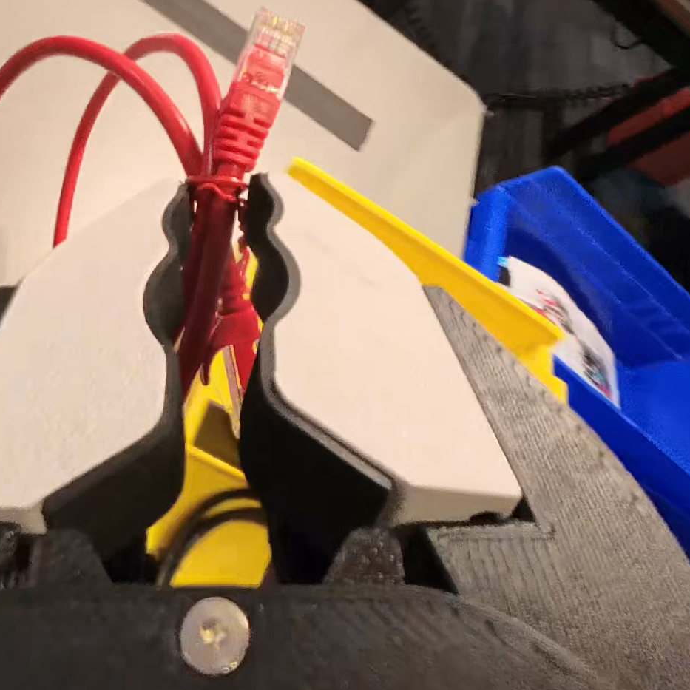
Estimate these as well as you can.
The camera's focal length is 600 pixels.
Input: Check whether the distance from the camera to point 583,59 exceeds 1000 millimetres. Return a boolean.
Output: true
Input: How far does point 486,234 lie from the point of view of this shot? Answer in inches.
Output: Looking through the camera, point 486,234 is about 22.0 inches away.
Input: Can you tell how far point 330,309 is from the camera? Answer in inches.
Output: From the viewpoint of this photo, point 330,309 is 3.6 inches away.
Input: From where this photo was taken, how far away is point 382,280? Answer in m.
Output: From where the picture was taken, point 382,280 is about 0.099 metres away.
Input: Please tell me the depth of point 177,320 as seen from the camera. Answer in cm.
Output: The z-distance from the camera to point 177,320 is 10.6 centimetres.
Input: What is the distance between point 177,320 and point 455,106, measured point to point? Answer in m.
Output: As the crow flies, point 177,320 to point 455,106 is 0.591 metres.
